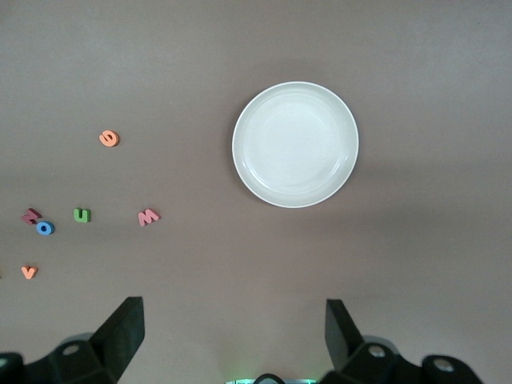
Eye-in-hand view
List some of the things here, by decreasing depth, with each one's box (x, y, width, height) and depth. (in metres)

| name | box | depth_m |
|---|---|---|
| orange letter | [22, 266, 16, 14] | 0.565 |
| blue letter O | [36, 221, 18, 15] | 0.547 |
| white plate | [232, 82, 126, 126] | 0.503 |
| orange letter | [99, 130, 20, 17] | 0.499 |

